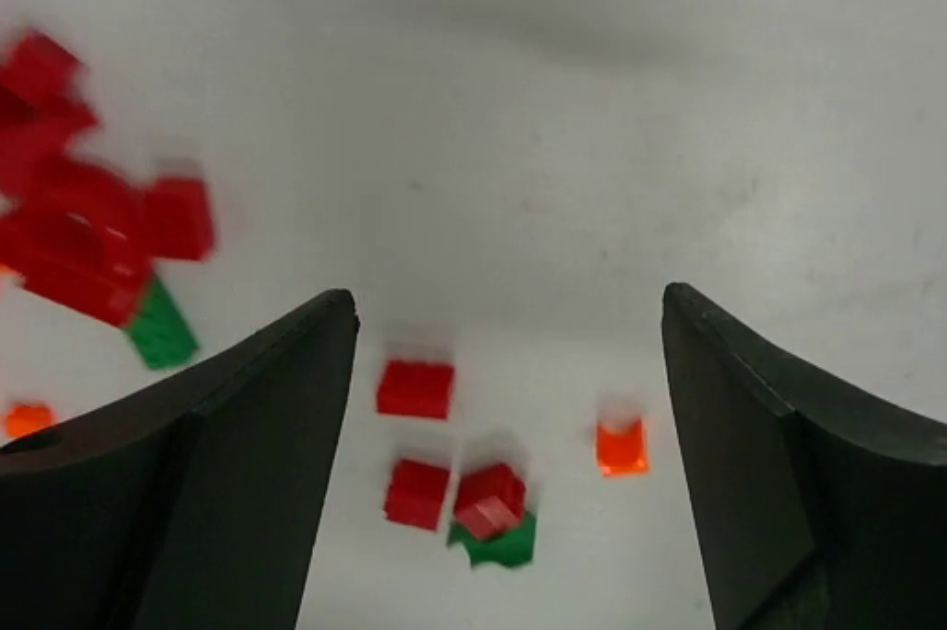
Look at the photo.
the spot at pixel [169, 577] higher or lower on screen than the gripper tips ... lower
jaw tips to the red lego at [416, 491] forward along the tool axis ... 0.008 m
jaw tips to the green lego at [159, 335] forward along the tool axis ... 0.040 m
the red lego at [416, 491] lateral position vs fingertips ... left: 0.037 m
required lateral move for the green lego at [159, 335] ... left
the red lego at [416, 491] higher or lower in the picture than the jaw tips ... lower
